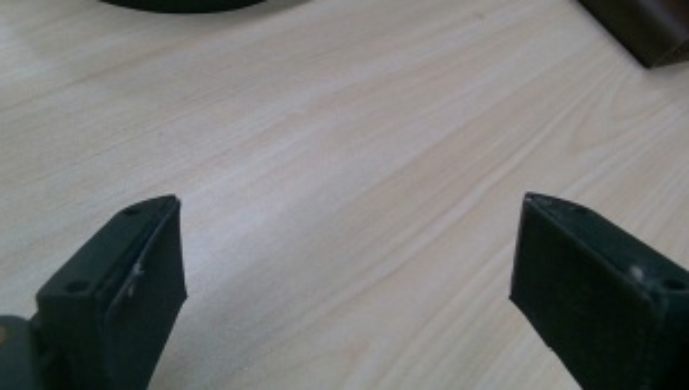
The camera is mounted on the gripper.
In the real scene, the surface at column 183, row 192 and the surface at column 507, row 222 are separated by 119 mm, point to point.
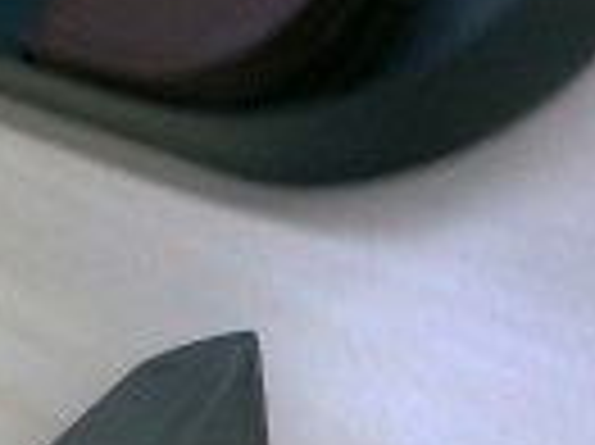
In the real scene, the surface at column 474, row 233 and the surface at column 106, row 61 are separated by 91 mm, point to point.
